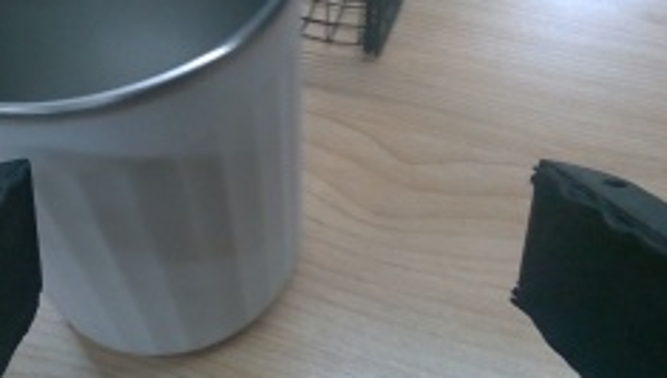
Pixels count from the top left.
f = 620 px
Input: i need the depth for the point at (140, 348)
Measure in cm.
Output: 16.4
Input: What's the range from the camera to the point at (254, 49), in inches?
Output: 4.2
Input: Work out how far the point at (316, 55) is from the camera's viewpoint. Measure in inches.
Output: 10.1
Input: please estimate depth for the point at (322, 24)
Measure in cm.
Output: 27.0
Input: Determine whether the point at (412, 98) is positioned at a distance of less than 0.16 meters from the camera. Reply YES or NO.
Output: NO
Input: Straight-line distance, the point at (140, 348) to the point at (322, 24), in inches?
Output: 6.4
